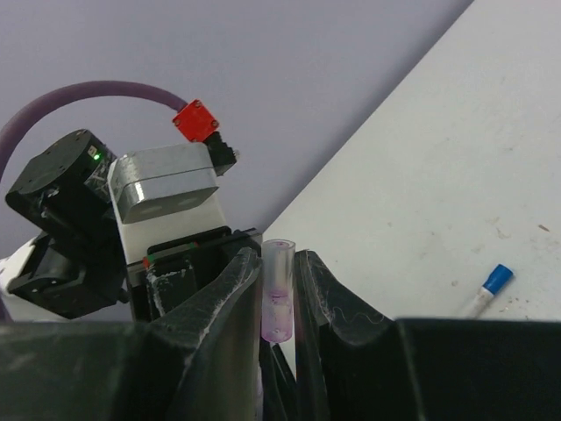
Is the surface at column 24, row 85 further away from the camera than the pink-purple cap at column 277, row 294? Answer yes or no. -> Yes
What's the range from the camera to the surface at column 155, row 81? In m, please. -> Roughly 0.589m
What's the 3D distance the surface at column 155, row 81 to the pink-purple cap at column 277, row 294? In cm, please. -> Roughly 53.6cm
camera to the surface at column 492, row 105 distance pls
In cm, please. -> Roughly 53.6cm
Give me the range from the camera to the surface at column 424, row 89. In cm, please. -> Roughly 65.4cm
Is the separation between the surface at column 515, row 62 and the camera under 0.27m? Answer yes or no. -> No
